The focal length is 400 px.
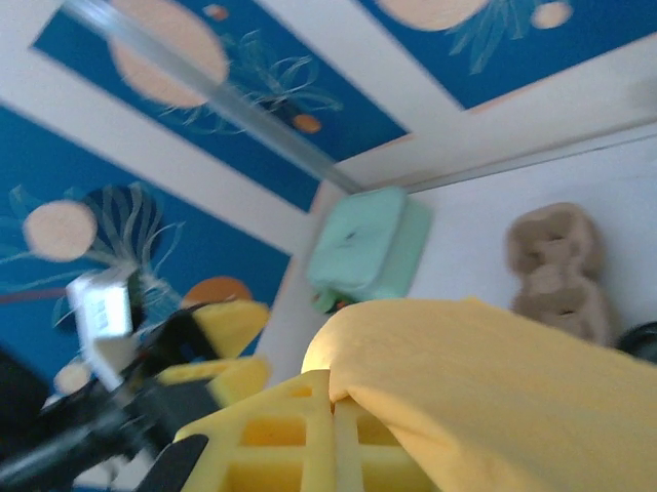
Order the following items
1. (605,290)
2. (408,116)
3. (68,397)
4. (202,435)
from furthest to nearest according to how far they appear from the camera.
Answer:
1. (408,116)
2. (605,290)
3. (68,397)
4. (202,435)

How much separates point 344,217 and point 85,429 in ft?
2.305

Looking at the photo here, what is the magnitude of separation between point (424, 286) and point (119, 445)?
584 millimetres

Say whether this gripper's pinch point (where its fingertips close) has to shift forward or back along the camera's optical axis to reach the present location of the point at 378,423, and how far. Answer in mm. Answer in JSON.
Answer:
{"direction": "back", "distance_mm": 22}

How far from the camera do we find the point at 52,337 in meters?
0.676

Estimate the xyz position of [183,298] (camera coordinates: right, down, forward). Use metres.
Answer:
(-0.285, 0.105, 0.800)

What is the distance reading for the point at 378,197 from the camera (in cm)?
84.7

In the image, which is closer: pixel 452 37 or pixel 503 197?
pixel 452 37

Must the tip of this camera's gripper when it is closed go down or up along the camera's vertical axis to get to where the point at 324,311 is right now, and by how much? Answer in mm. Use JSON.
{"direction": "down", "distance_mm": 97}

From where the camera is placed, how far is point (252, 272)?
887 mm

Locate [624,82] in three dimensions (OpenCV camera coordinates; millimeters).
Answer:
(401, -220, 537)

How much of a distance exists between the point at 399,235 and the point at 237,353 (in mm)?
478

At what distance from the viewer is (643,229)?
0.504 m

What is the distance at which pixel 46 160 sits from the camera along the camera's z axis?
690 millimetres

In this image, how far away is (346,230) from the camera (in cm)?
89.0

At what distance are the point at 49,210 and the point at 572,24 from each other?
0.831 metres

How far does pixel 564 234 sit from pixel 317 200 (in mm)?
585

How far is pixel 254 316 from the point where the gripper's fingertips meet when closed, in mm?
268

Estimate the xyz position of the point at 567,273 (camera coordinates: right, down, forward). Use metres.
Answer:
(0.286, 0.032, 0.476)

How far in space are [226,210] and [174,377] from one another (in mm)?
655

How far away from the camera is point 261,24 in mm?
658

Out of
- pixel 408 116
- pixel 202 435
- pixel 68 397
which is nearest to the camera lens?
pixel 202 435

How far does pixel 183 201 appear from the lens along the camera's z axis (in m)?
0.814

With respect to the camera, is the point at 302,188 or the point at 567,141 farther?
the point at 302,188

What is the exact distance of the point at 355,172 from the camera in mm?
1001

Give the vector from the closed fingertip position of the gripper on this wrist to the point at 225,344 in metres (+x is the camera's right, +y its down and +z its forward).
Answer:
(-0.091, 0.054, 0.262)

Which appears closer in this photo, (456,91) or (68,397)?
(68,397)
